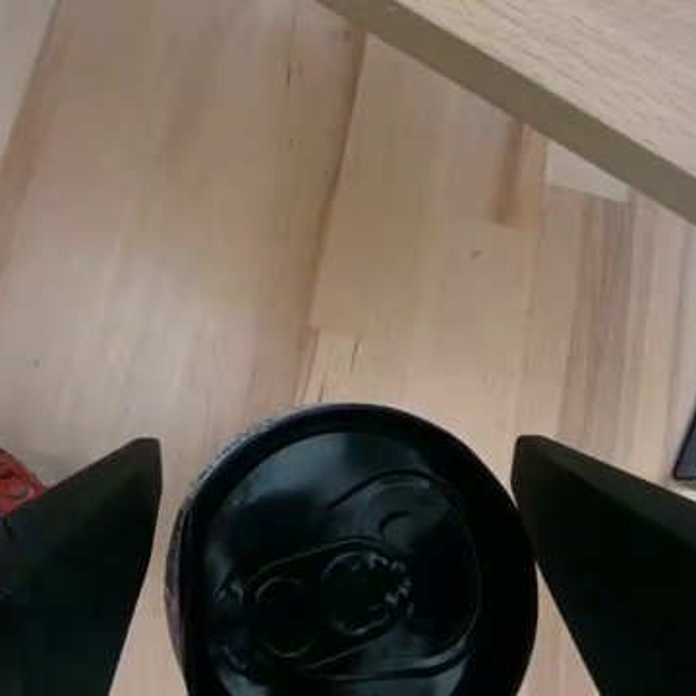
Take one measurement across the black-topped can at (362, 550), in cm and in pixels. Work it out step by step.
Actual span ≈ 5.7 cm
Opposite edges: (171, 550), (530, 550)
Span in the image = 530 - 171 = 359 px
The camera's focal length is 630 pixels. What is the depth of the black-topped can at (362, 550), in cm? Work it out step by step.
Depth = focal length × actual span / span in the image = 630 × 5.7 / 359 = 10.0 cm
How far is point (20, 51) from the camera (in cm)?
26.9
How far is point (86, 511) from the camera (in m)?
0.076
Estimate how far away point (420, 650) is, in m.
0.094
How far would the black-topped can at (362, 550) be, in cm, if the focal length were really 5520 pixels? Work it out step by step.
Depth = focal length × actual span / span in the image = 5520 × 5.7 / 359 = 87.6 cm
